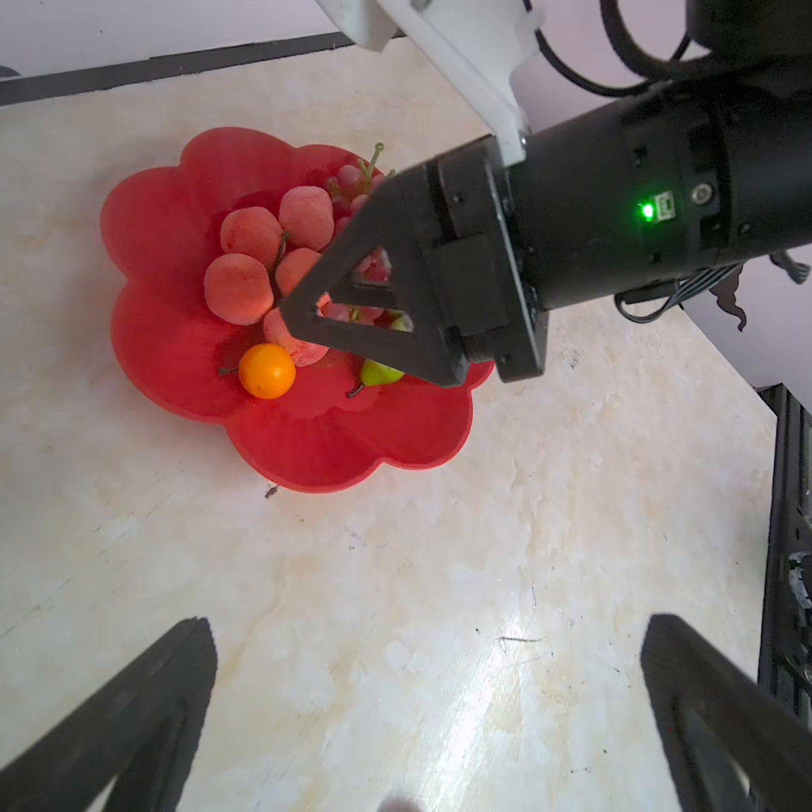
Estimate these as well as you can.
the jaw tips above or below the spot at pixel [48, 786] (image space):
Above
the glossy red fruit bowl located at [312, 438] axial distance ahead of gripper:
18.1 cm
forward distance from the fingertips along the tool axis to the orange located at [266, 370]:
18.6 cm
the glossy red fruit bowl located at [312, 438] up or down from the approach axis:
Down
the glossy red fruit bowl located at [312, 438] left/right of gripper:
Left
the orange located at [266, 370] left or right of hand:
Left
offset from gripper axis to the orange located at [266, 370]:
9.2 cm to the left / 2.7 cm down
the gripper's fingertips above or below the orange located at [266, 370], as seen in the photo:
Below
